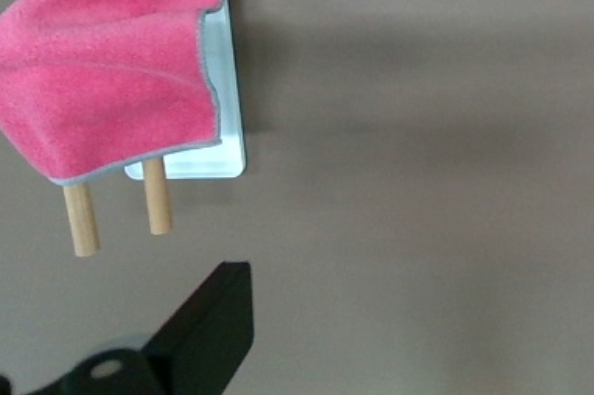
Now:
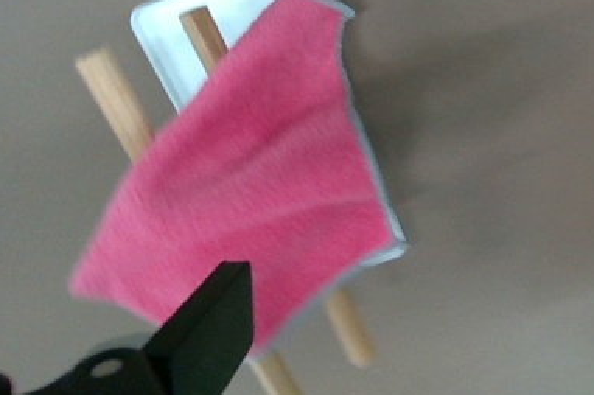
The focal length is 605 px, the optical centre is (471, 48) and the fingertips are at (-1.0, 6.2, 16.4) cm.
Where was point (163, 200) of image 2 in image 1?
[36, 24]
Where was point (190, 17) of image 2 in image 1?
out of view
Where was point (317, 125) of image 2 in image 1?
[173, 13]
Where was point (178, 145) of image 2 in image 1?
out of view
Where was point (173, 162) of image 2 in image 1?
[56, 2]
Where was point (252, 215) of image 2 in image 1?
[99, 60]
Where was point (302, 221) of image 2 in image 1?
[141, 87]
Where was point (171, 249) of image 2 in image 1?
[29, 63]
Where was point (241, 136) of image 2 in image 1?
[118, 7]
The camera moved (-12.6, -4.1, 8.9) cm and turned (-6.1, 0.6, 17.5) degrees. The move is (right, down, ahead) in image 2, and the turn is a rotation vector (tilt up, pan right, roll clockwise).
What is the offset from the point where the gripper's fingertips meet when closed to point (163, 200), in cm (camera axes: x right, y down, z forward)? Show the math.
Same point in image 1: (36, 24)
Lens distortion: small
Without the rotation = (36, 24) rotated by (6.1, -0.6, -17.5) degrees = (30, 94)
Shift in x = 30 - 163 = -133 px
Pixels from centre = 30 - 471 = -441 px
Depth = (focal length * move right - pixels from centre * move ahead) / shift = (605 * (-12.6) - (-441) * 8.9) / (-133) = (-7623 - (-3924.9)) / (-133) = -3698.1 / (-133) = 27.8 cm
Right of the camera ~ -14.3 cm
Down from the camera ~ 7.1 cm
From the fingertips = (right, down, depth) - fingertips = (-14.3, 7.1, 27.8) - (-1.0, 6.2, 16.4) = (-13.3, 0.9, 11.4) cm
Would closing now pinch that exact spot? no
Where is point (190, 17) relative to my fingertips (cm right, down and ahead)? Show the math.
Same point in image 1: out of view, so can't triangulate
Estimated depth ~ 29.9 cm
Right of the camera = (x - centre x) * depth / focal length = (190 - 471) * 29.9 / 605 = -13.9 cm
Down from the camera = (y - centre y) * depth / focal length = (17 - 48) * 29.9 / 605 = -1.5 cm
From the fingertips = (right, down, depth) - fingertips = (-13.9, -1.5, 29.9) - (-1.0, 6.2, 16.4) = (-12.9, -7.7, 13.5) cm
Would closing now pinch that exact spot? no
